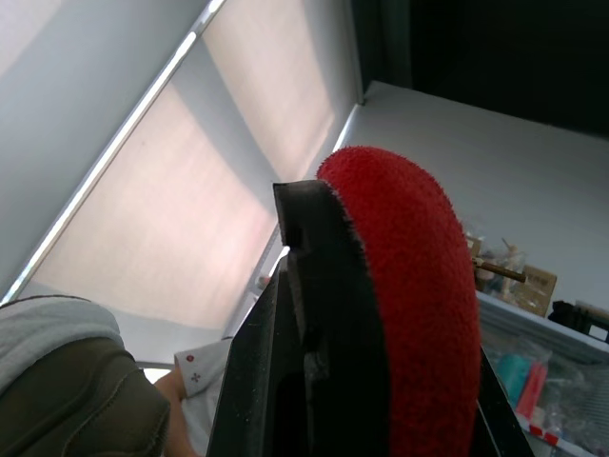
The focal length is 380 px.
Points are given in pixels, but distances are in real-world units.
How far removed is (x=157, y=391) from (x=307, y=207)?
194mm

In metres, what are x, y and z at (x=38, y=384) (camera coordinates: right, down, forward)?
(-0.127, 0.075, 0.176)

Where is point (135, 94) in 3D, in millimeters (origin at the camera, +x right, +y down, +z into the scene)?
(-469, -363, 1028)

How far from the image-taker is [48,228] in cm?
95.8

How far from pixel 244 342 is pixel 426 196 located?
42mm

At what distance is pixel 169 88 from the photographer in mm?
1105

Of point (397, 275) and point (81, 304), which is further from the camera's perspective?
point (81, 304)

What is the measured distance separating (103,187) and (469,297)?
1.16m

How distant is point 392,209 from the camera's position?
0.199ft

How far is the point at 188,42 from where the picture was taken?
109.5 centimetres

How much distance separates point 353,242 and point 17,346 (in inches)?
7.90

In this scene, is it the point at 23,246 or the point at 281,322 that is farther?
the point at 23,246

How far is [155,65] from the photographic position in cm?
104.6

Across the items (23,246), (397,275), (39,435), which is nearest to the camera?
(397,275)

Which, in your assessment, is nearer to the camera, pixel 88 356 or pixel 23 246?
pixel 88 356

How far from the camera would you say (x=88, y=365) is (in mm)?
185

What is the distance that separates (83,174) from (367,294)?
111.3 centimetres

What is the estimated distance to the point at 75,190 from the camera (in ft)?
3.22

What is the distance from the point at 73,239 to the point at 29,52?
0.47 meters

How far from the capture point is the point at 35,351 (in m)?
0.18

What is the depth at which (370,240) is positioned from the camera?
6.0cm

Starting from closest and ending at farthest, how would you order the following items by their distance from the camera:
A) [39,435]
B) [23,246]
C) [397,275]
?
[397,275] < [39,435] < [23,246]

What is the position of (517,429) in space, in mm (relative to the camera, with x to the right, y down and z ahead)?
(36, 34, 62)
